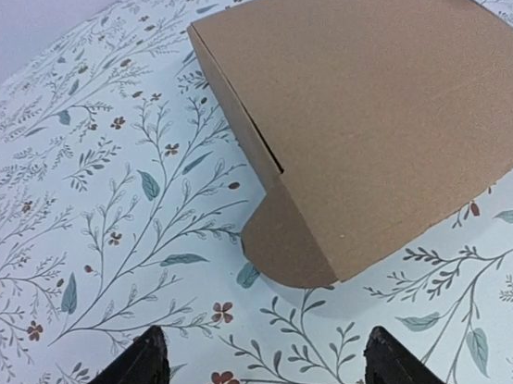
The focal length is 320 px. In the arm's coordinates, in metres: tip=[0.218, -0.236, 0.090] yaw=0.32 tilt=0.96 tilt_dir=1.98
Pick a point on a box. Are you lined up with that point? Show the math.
Box: at (378, 98)
Spot straight below the gripper: (285, 348)
Error right in the picture ~ 0.061 m
Error up in the picture ~ 0.127 m
Picture right, in the arm's axes = (cos(yaw), sin(yaw)) = (cos(0.32), sin(0.32)) = (0.949, 0.315)
Picture up, in the arm's axes = (-sin(yaw), cos(yaw)) = (-0.315, 0.949)
Move = error right * picture right + error up * picture up = 0.061 * (0.949, 0.315) + 0.127 * (-0.315, 0.949) = (0.018, 0.140) m
Target = tip + move = (0.218, -0.236) + (0.018, 0.140) = (0.236, -0.096) m
Distance to move = sqrt(0.018**2 + 0.140**2) = 0.141 m
Lined up (within 0.02 m)? 0.141 >= 0.02, so no
